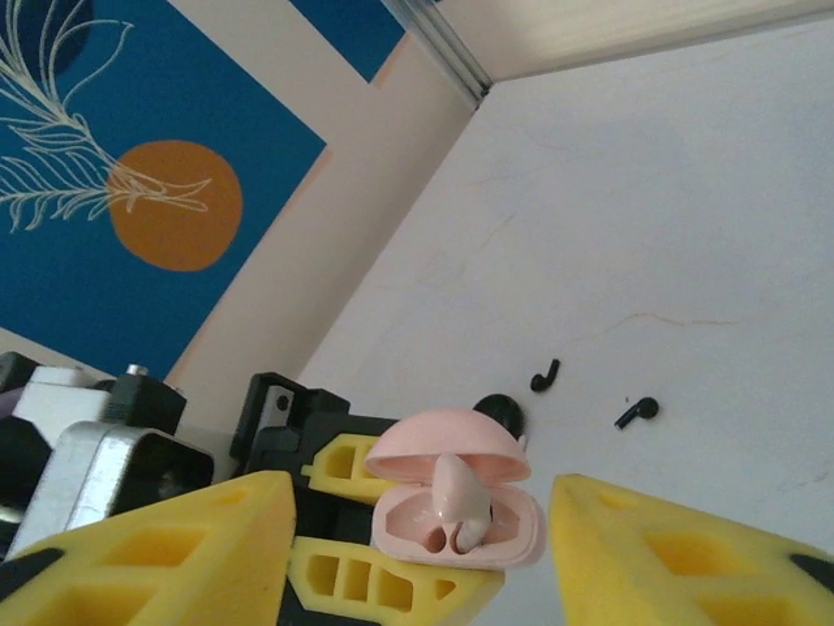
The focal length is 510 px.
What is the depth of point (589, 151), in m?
0.534
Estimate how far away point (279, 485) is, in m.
0.084
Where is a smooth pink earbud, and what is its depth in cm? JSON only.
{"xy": [461, 501], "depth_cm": 11.9}
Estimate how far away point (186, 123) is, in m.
0.625
